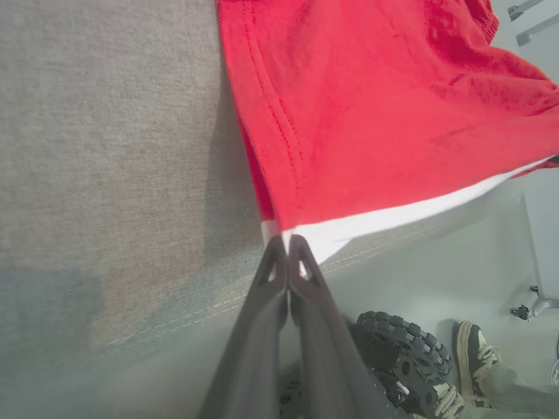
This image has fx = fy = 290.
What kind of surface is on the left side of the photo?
A grey, fabric-covered surface
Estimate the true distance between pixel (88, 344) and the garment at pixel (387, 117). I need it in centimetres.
20.7
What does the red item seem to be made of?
It seems to be made of soft fabric.
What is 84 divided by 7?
It is 12
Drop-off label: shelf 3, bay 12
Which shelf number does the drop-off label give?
The label gives shelf 3.
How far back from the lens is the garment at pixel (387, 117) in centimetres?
19.5
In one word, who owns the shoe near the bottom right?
Unknown
